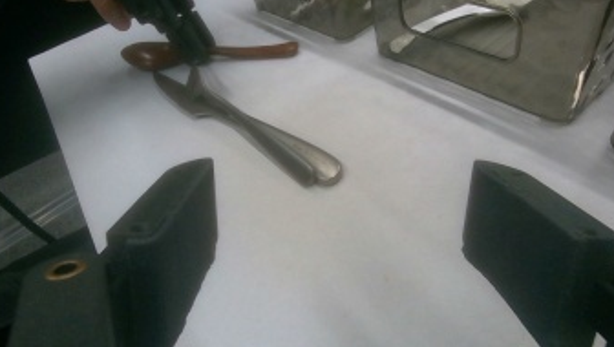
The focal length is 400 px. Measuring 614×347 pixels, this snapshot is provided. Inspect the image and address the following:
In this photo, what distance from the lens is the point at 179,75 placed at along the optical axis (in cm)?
36.2

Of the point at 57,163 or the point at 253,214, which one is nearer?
the point at 253,214

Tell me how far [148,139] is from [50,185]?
4.228 feet

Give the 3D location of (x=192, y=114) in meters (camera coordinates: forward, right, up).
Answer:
(0.312, -0.090, 0.047)

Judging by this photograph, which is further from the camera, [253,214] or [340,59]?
[340,59]

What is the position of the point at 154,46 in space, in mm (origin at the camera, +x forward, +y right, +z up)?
(377, -147, 123)

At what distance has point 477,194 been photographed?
0.10m

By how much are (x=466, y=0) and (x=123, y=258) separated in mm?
222

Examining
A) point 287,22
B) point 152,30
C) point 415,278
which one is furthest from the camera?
point 152,30

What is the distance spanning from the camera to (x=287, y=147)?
259 millimetres

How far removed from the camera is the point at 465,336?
0.16 metres

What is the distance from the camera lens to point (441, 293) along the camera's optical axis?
0.18 m

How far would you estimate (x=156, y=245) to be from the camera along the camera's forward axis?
0.07m

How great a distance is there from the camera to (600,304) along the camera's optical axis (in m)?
0.07

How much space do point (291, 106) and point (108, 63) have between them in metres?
0.24

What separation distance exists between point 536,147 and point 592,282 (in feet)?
0.56

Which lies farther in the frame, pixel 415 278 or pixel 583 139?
pixel 583 139

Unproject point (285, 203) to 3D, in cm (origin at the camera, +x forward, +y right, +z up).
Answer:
(23.1, -1.2, -1.7)

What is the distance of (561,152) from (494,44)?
11.0 centimetres

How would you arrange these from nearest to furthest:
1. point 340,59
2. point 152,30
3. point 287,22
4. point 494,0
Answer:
point 494,0, point 340,59, point 287,22, point 152,30

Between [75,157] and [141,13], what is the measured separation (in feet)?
0.41

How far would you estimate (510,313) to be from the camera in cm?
16.4

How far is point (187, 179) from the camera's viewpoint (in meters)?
0.09
